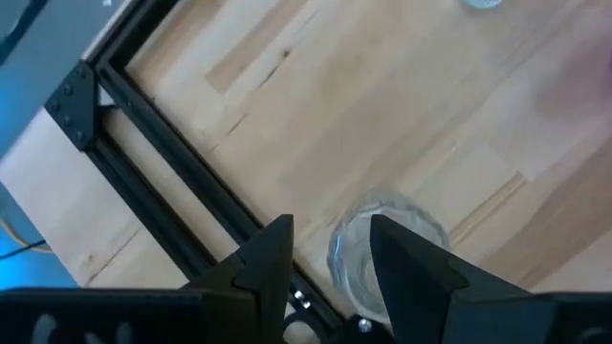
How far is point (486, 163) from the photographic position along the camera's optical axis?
8.98 inches

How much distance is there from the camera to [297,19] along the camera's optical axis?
258 mm

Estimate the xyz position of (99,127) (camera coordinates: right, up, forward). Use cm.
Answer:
(-19.9, 4.5, 29.3)

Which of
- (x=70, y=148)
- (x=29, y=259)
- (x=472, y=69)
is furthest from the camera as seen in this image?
(x=29, y=259)

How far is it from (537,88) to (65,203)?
42.8cm

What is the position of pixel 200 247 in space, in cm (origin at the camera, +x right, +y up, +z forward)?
(-9.5, -6.5, 27.2)

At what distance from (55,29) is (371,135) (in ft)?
1.095

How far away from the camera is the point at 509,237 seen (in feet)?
0.739

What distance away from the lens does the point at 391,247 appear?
85 millimetres

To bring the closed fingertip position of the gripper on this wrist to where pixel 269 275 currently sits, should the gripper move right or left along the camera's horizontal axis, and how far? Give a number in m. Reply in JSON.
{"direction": "left", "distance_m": 0.018}

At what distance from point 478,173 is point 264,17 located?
0.217 m

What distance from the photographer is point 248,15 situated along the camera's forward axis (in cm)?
27.3

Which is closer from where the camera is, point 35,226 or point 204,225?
point 204,225

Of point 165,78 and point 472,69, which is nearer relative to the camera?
point 472,69

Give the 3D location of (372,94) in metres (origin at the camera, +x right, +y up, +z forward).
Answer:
(0.052, 0.065, 0.249)

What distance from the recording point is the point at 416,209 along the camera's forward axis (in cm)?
23.9

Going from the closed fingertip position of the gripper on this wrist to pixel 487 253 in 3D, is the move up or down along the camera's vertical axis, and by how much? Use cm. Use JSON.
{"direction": "down", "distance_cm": 4.0}

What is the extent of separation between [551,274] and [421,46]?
0.194 meters

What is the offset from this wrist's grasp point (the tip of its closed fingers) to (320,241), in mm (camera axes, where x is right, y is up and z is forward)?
(1, -36, 147)

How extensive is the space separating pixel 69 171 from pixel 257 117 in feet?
0.665

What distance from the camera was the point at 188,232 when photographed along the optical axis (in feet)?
0.906

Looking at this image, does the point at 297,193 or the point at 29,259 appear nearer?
the point at 297,193

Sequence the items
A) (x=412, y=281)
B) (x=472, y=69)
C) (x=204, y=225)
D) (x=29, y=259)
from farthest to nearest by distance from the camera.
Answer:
1. (x=29, y=259)
2. (x=204, y=225)
3. (x=472, y=69)
4. (x=412, y=281)

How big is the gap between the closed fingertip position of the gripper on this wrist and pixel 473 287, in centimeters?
5.5

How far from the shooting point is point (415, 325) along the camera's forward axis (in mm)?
73

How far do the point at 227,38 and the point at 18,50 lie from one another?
0.238m

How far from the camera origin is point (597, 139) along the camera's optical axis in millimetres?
213
